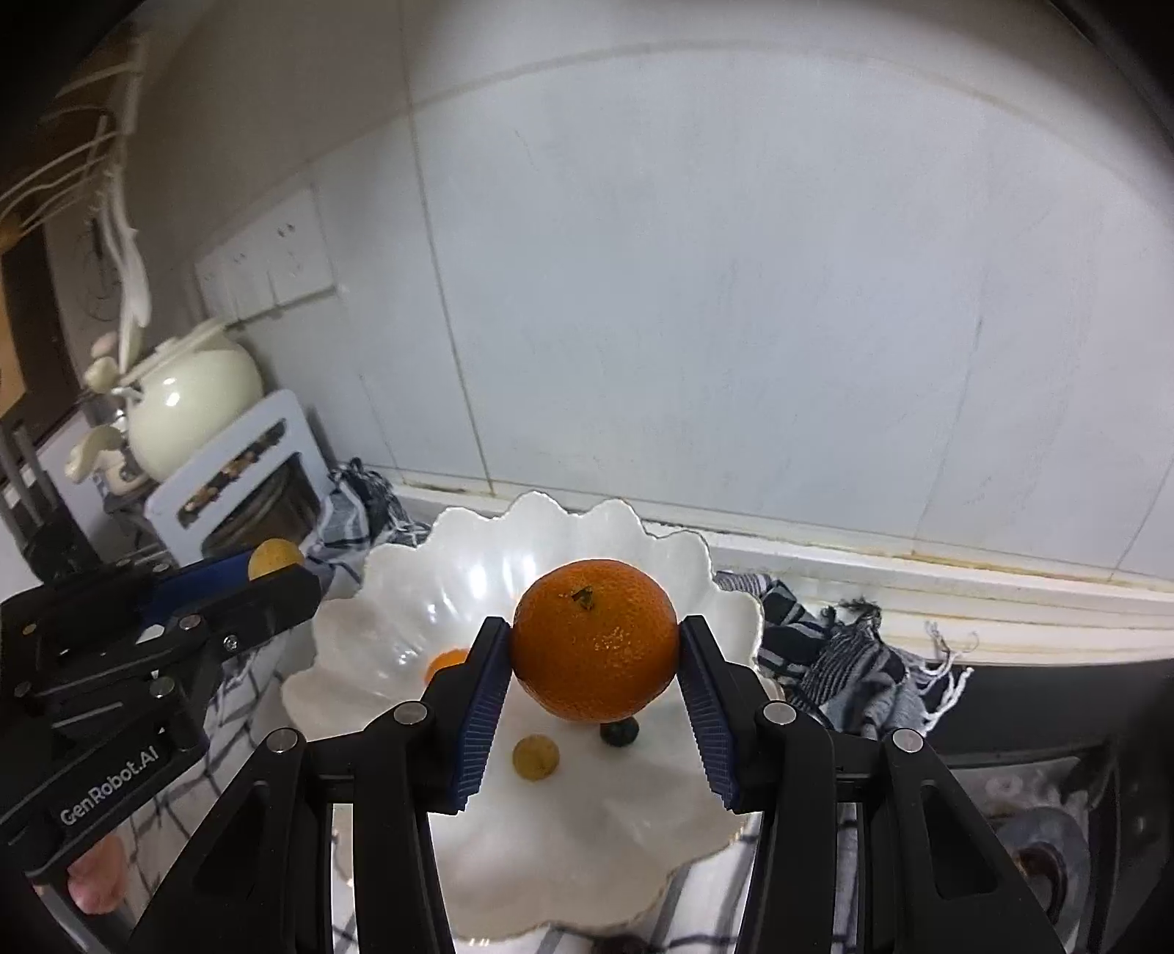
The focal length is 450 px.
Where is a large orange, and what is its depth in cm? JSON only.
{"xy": [594, 649], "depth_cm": 10.1}
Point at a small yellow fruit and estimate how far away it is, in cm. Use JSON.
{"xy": [535, 758], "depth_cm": 21.9}
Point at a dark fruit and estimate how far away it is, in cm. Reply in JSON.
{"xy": [618, 732], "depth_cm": 23.6}
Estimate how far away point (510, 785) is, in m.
0.224
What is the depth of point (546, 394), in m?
0.299
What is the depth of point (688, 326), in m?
0.237
